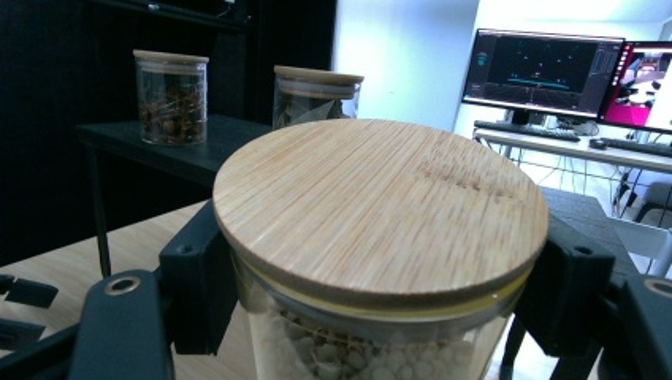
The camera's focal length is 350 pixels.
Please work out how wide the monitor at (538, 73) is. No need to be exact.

approx. 35 cm

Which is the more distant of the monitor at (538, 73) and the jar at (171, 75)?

the monitor

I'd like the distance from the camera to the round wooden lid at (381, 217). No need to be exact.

approx. 7 cm

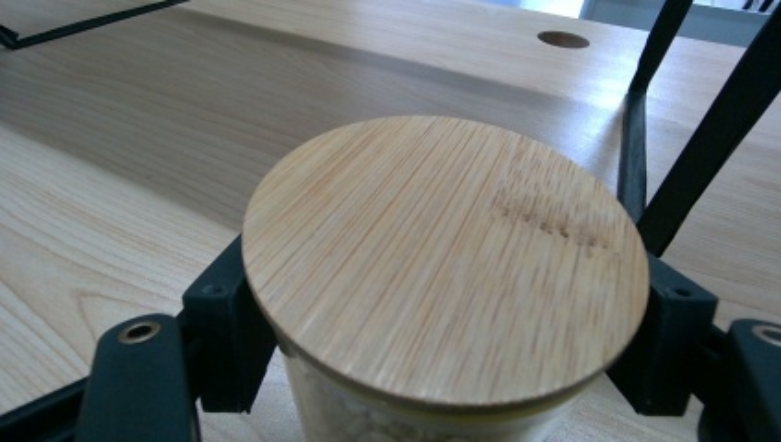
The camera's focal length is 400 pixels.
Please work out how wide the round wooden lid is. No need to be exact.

approx. 5 cm

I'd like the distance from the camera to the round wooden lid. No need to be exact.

approx. 5 cm

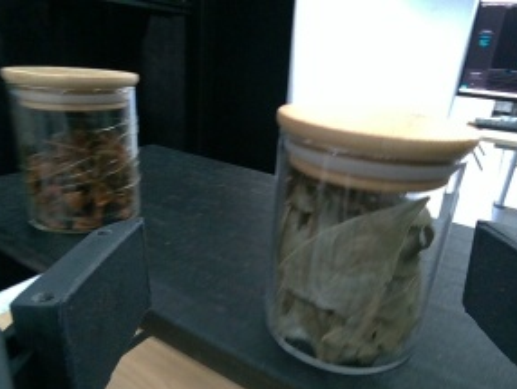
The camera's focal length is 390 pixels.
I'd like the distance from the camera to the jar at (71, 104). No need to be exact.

approx. 20 cm

